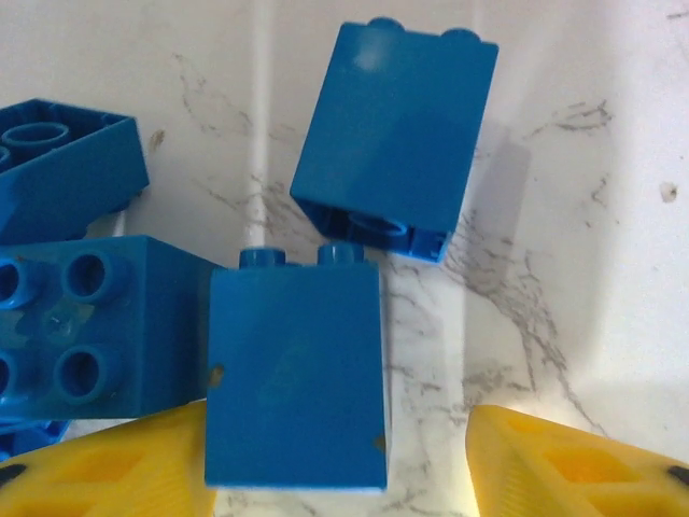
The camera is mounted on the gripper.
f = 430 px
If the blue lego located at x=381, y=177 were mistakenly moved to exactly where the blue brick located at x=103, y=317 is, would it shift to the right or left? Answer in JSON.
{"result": "left"}
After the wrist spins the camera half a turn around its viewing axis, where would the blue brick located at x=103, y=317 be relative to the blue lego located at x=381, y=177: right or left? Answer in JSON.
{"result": "right"}
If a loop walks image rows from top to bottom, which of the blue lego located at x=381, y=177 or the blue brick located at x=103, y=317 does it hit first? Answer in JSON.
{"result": "the blue lego"}
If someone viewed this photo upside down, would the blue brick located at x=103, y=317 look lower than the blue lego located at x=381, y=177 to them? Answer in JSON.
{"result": "no"}
